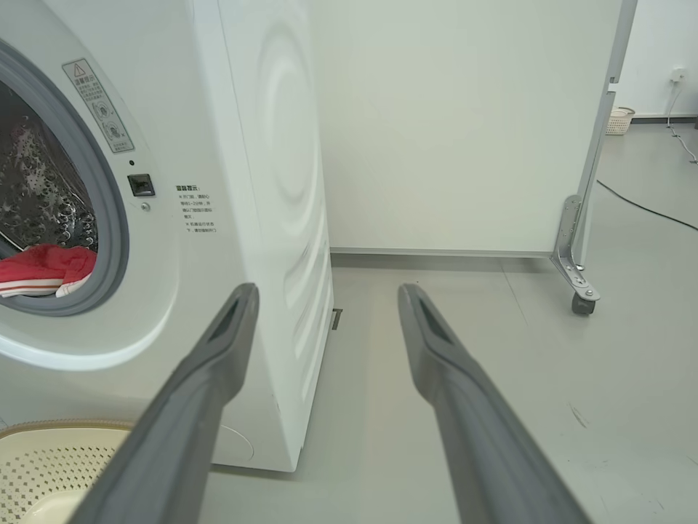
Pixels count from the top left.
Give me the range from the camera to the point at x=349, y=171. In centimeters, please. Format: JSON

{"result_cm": 90.7}

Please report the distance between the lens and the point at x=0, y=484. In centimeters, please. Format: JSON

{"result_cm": 42.0}

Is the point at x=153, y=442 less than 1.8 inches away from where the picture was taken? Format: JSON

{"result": false}

